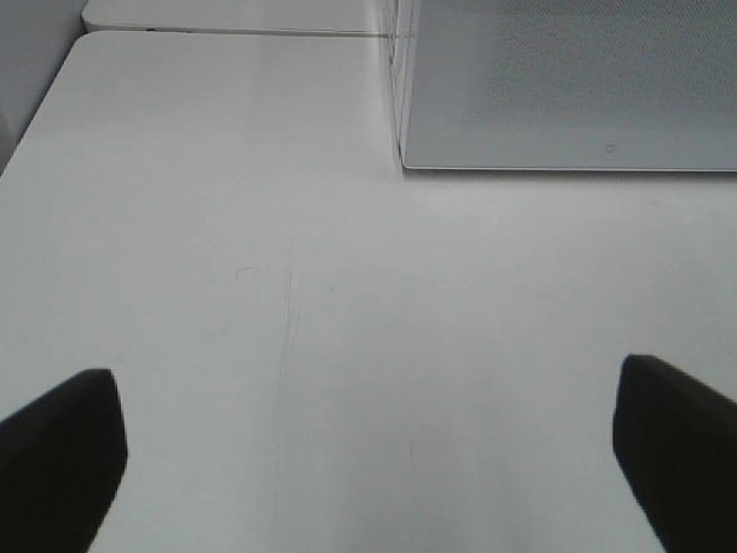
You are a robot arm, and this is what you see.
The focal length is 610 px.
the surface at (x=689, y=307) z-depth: 17.7 in
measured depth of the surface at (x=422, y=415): 15.4 in
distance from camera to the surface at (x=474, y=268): 18.6 in
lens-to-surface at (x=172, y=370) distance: 16.1 in
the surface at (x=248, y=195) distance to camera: 20.5 in
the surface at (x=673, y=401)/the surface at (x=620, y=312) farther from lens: The surface at (x=620, y=312)
